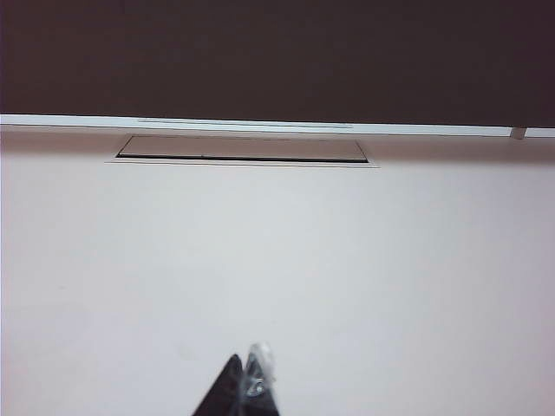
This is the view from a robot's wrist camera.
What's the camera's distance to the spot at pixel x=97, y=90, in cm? 63.4 centimetres
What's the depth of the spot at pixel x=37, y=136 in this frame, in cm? 62.4 centimetres
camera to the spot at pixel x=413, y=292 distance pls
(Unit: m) 0.346 metres
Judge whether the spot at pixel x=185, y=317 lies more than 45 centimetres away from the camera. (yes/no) no
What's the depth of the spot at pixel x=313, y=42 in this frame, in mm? 615 millimetres
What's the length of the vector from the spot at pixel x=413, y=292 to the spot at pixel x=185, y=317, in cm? 19.4 centimetres
